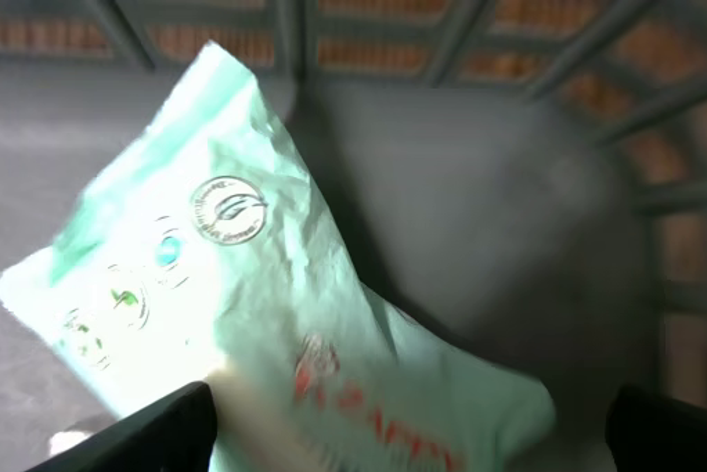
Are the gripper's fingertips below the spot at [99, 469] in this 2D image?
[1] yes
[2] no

2

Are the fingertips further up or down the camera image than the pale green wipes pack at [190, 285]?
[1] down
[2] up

1

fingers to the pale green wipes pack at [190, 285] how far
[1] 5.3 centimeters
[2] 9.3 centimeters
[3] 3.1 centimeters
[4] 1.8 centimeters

1

